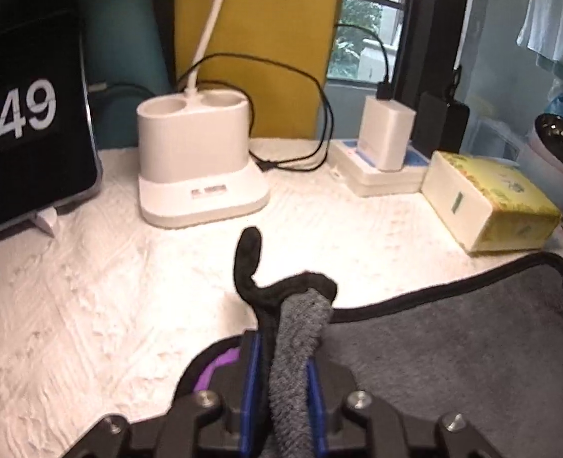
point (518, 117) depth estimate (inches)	70
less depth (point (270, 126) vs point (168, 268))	point (168, 268)
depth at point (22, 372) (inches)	4
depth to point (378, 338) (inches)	6
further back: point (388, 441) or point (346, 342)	point (346, 342)
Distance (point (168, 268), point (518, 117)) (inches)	105
